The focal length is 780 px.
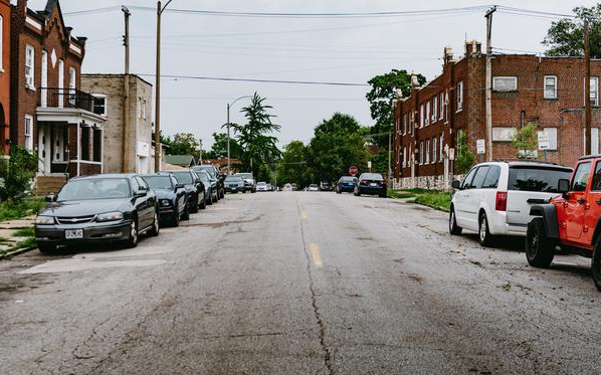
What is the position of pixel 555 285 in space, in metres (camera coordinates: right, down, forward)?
(3.55, 1.36, 10.99)

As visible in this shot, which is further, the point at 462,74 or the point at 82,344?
the point at 462,74

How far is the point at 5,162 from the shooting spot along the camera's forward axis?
2741 cm

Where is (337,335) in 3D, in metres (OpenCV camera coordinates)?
(0.34, 1.38, 7.35)

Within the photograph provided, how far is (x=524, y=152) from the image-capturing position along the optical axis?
2979 cm

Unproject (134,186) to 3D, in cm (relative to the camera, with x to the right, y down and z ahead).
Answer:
(-365, -2, 1715)

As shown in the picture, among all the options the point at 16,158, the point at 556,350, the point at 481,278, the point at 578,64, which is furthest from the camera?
the point at 578,64

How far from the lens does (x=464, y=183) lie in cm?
1799

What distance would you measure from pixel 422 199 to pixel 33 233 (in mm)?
22318

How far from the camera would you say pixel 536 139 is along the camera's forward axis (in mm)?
33728

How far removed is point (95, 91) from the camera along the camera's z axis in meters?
50.3

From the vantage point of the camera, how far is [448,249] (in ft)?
50.4

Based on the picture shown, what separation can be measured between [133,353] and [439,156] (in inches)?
1820

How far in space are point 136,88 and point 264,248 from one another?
3869 centimetres

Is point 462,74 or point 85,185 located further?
point 462,74

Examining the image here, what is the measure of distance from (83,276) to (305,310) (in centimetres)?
447

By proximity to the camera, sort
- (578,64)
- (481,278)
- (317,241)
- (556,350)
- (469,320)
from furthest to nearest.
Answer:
1. (578,64)
2. (317,241)
3. (481,278)
4. (469,320)
5. (556,350)

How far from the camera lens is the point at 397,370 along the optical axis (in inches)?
240

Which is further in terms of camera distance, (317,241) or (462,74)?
(462,74)

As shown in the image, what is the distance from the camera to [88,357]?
259 inches

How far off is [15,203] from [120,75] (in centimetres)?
2780

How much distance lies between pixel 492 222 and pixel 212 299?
799cm

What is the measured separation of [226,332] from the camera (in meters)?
7.49
